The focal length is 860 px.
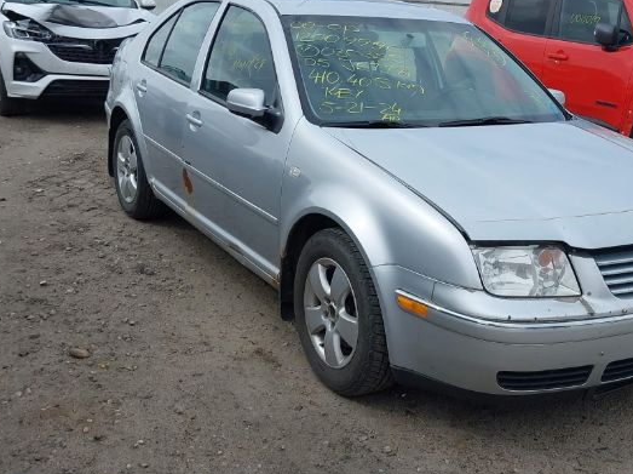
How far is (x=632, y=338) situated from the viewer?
3.10m

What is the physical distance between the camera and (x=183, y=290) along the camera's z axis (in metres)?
4.95

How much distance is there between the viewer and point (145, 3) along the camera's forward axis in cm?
1030

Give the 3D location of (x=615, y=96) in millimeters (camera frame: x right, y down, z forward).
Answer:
(2728, -1283, 7725)

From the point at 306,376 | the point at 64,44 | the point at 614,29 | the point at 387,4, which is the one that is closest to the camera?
the point at 306,376

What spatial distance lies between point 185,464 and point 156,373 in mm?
779

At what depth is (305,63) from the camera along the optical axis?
4.23 meters

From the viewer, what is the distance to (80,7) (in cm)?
982

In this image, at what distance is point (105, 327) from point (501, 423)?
204 centimetres

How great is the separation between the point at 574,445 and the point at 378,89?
1.92 m

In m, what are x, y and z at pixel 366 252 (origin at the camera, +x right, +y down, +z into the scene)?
(0.19, 0.06, 3.33)

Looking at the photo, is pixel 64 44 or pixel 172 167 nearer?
pixel 172 167

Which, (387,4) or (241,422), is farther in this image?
(387,4)

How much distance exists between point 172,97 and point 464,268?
8.73 ft

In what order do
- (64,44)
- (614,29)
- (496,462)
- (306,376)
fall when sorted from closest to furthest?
(496,462), (306,376), (614,29), (64,44)

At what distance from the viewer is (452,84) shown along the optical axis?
4475 millimetres

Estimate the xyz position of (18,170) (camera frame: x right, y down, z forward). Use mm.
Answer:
(-2505, -563, 7491)

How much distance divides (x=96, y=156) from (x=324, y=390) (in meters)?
4.94

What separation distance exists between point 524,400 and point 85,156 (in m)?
5.82

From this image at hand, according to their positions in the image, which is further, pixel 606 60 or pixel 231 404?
pixel 606 60

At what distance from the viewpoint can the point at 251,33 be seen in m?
4.62

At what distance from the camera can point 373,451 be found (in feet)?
10.9

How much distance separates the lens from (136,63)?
19.3 feet
